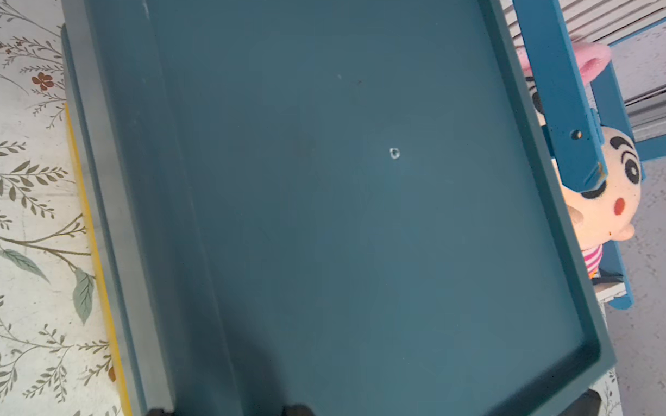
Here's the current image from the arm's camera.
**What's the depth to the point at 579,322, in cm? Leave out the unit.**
18

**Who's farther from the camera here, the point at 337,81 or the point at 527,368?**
point at 527,368

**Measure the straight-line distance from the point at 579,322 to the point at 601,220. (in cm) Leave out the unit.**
26

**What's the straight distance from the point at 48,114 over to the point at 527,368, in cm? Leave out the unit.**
33

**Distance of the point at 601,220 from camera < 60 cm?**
yes

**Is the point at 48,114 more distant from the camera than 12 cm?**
yes

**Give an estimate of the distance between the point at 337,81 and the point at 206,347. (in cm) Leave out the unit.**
9

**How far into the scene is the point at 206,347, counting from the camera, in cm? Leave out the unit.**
7

